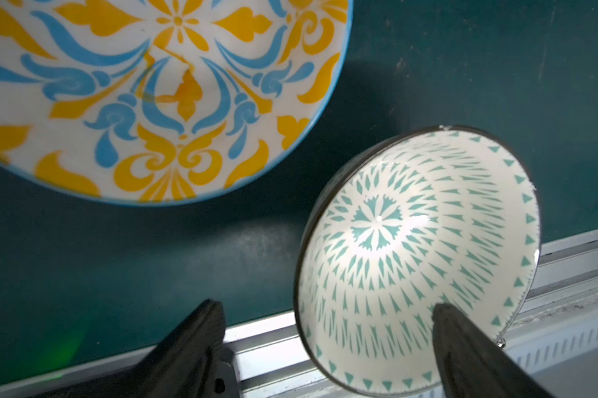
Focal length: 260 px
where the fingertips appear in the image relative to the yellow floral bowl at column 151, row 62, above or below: below
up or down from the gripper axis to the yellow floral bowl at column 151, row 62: up
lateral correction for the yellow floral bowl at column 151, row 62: left
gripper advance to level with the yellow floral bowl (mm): 54
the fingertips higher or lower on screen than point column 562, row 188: lower
